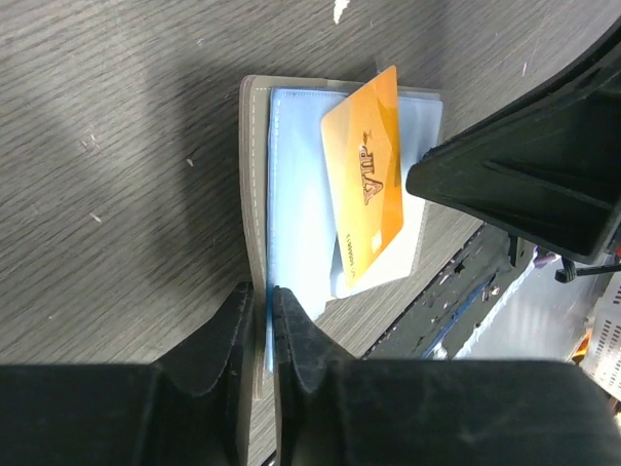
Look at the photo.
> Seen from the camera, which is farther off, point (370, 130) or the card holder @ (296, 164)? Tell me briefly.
Of point (370, 130) and the card holder @ (296, 164), the camera is farther from point (370, 130).
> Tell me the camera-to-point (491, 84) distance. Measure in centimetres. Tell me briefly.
The z-distance from the camera to point (491, 84) is 27.6 cm.
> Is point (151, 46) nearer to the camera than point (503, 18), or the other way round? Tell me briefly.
Comparing point (503, 18) and point (151, 46), the smaller distance from the camera belongs to point (151, 46).
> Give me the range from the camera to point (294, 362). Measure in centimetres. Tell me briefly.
Measured from the camera, point (294, 362) is 8.1 cm away.
